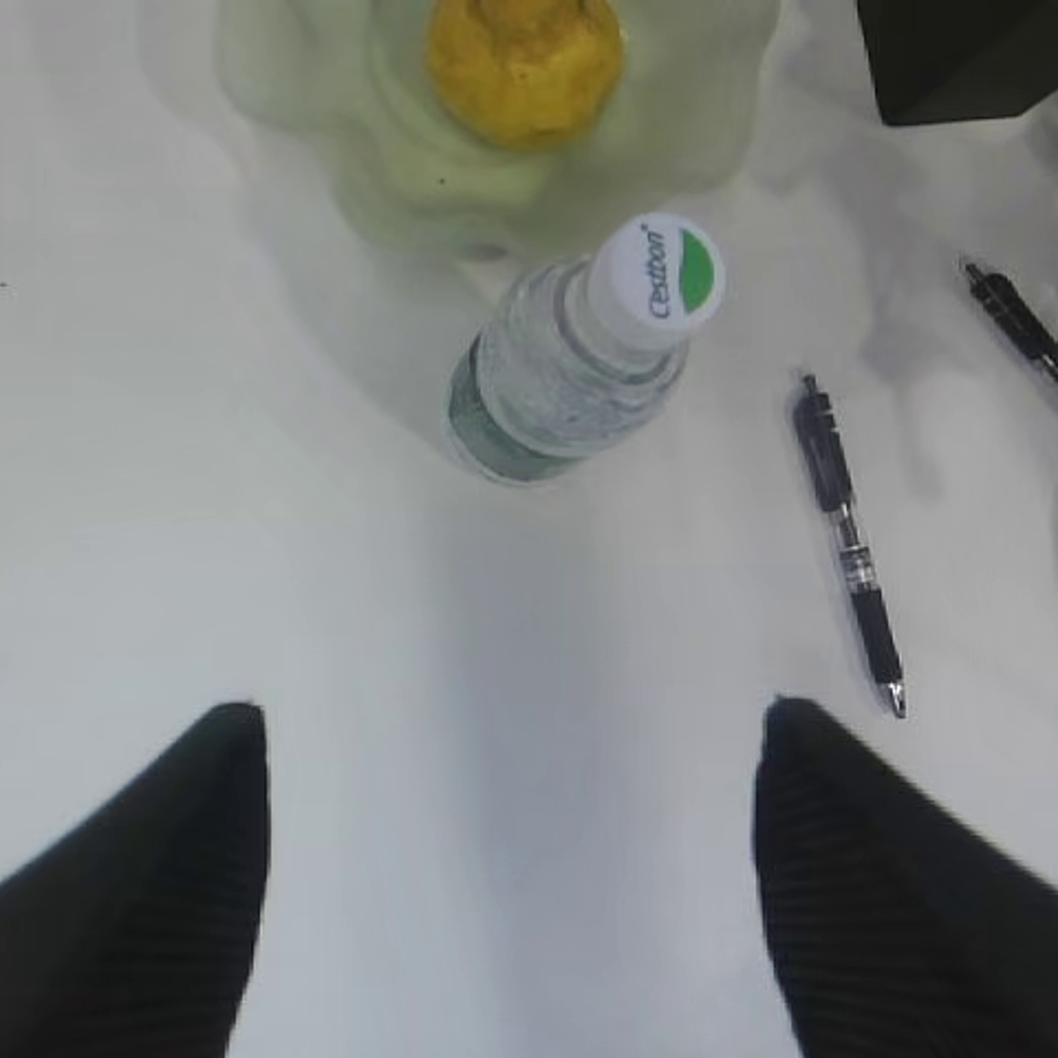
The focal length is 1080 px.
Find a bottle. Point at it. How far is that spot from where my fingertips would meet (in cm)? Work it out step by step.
Where the fingertips would meet: pixel (516, 777), depth ≈ 12.0 cm
Bottle: pixel (583, 364), depth ≈ 29.6 cm
Ahead = object depth - fingertip depth = 29.6 - 12.0 = 17.6 cm
Right of the fingertips ≈ 2.1 cm
Down from the fingertips ≈ -6.7 cm
Straight-line distance = sqrt(ahead^2 + right^2 + down^2) = sqrt(17.6^2 + 2.1^2 + (-6.7)^2) = 18.9 cm
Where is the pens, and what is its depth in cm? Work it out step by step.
Position in the image: (847, 541)
Opposite edges: (802, 377), (895, 718)
Span in the image = sqrt((895 - 802)^2 + (718 - 377)^2) = 353 px
Real span ≈ 14.8 cm
Depth = focal length * real span / span in the image = 1080 * 14.8 / 353 = 45.3 cm
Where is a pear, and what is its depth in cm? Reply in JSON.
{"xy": [523, 56], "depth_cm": 39.3}
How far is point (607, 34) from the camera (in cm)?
41.0
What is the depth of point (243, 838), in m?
0.106
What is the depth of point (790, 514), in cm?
45.7
